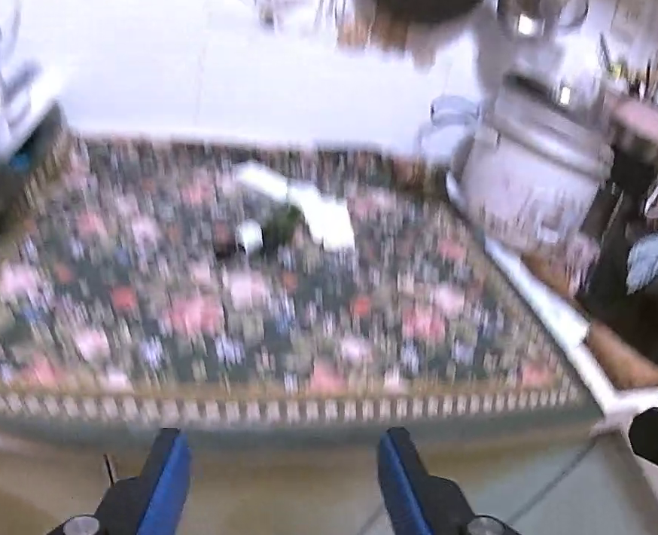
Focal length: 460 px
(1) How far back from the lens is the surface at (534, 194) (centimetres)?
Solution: 68.7 cm
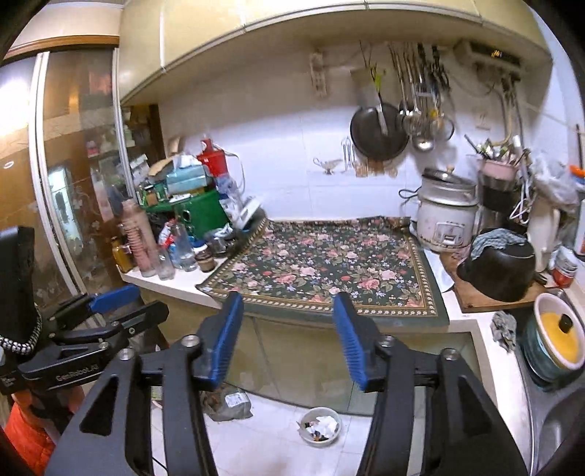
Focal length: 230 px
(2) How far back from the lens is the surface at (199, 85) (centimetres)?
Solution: 90.1 cm
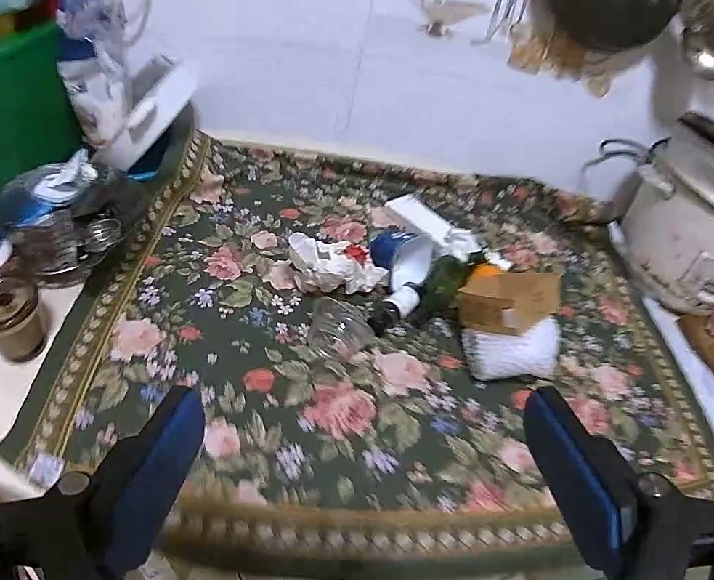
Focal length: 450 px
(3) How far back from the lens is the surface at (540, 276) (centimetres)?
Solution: 42.6 cm
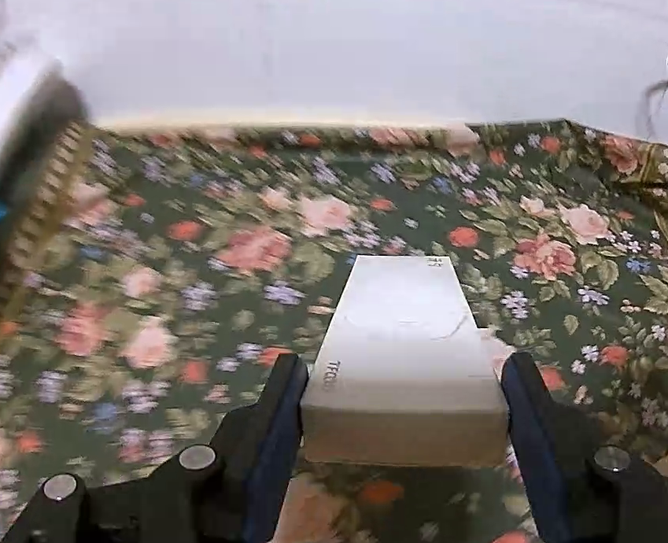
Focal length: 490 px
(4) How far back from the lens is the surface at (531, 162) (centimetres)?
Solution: 48.5 cm
